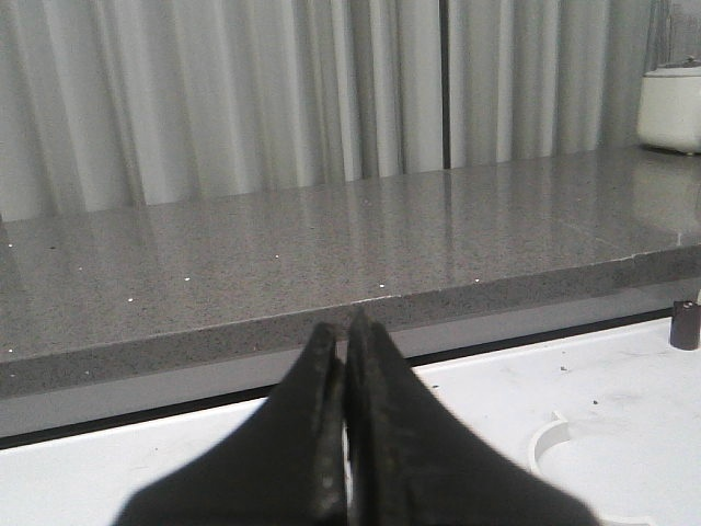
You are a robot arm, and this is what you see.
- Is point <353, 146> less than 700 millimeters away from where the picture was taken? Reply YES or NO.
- NO
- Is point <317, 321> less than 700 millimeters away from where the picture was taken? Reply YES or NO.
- YES
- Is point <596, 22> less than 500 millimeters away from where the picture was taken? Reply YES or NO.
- NO
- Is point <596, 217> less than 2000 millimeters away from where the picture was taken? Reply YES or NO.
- YES
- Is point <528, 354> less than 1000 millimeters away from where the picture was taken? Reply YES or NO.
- YES
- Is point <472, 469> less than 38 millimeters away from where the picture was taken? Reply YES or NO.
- NO
